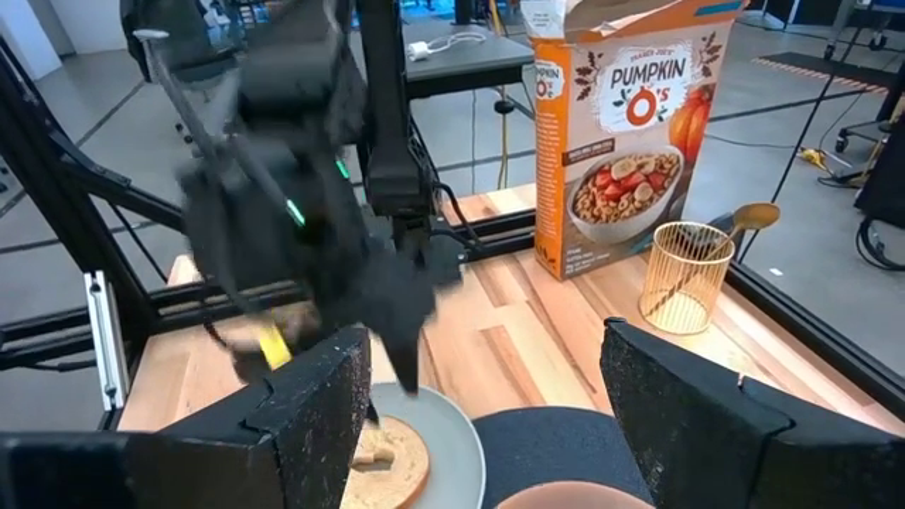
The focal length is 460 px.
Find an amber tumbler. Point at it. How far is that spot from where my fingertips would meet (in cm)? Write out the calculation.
Where the fingertips would meet: pixel (493, 334), depth ≈ 10.9 cm
Amber tumbler: pixel (693, 252), depth ≈ 51.4 cm
Ahead = object depth - fingertip depth = 51.4 - 10.9 = 40.5 cm
Right of the fingertips ≈ 26.5 cm
Down from the fingertips ≈ -2.3 cm
Straight-line distance = √(ahead² + right² + down²) = √(40.5² + 26.5² + (-2.3)²) = 48.5 cm
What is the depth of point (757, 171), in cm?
250.5
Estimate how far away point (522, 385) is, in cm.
47.3
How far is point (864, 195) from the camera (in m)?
1.999
